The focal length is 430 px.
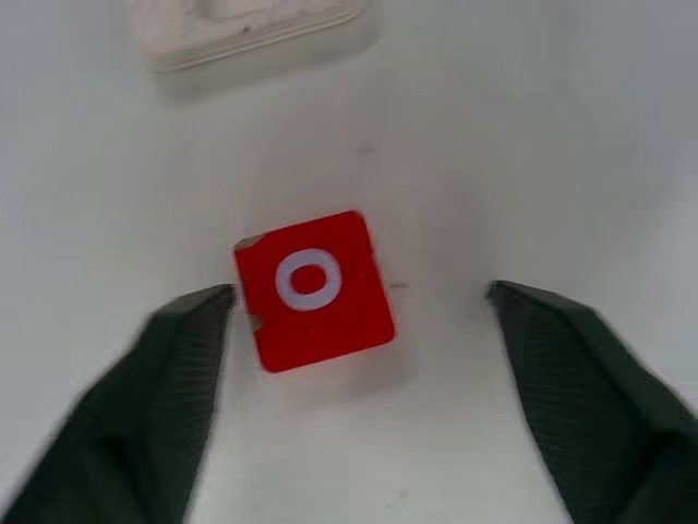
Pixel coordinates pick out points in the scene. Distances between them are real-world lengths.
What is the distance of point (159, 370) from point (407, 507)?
0.211 feet

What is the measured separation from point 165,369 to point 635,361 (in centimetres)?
7.1

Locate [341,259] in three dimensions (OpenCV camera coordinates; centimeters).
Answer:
(0.0, -0.1, 9.6)

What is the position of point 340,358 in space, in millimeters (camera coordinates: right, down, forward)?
(0, 23, 105)

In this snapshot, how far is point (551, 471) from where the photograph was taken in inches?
3.01

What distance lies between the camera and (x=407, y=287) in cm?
10.7

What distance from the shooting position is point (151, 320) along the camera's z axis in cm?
7.5

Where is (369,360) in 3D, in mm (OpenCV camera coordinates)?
(6, 24, 104)

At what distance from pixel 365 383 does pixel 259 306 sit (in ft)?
0.103

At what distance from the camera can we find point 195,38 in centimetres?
10.3

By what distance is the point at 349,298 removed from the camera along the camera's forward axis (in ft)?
0.313

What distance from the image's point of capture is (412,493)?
0.095 metres

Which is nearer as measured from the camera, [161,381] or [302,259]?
[161,381]

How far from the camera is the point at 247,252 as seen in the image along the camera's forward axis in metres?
0.096

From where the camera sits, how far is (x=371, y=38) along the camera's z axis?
111 mm

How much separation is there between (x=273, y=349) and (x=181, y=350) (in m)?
0.028

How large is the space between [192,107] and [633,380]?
0.109m

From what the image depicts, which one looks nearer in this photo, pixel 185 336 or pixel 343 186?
pixel 185 336

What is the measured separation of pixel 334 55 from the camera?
0.111m

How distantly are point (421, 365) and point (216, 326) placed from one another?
0.160 feet

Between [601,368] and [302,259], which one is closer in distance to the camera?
[601,368]
